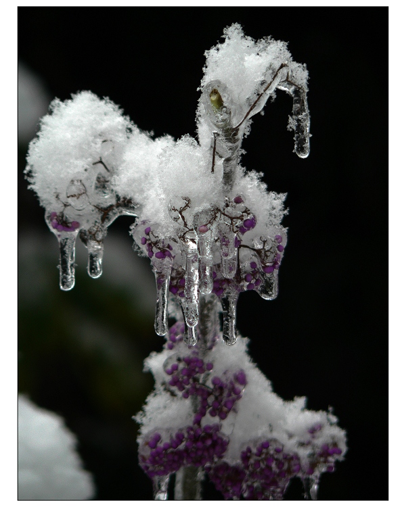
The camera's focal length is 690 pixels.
**Question:** How far should the jaws open to grab the icicle at column 191, row 279? [centimeters] Number only.
**Answer:** 0.5

**Question:** How far does the icicle at column 191, row 279 extend at its longest? [centimeters] Number only.
**Answer:** 3.4

**Question:** how big is the clump of snow at column 245, row 76 lengthwise
[centimeters] Number only.
**Answer:** 3.7

**Question:** Give me a length estimate for the frozen berry cluster at column 256, row 473. [centimeters] Number only.
**Answer:** 3.7

**Question:** How much distance separates the camera from the icicle at column 191, row 279? [centimeters] Number only.
**Answer:** 24.5

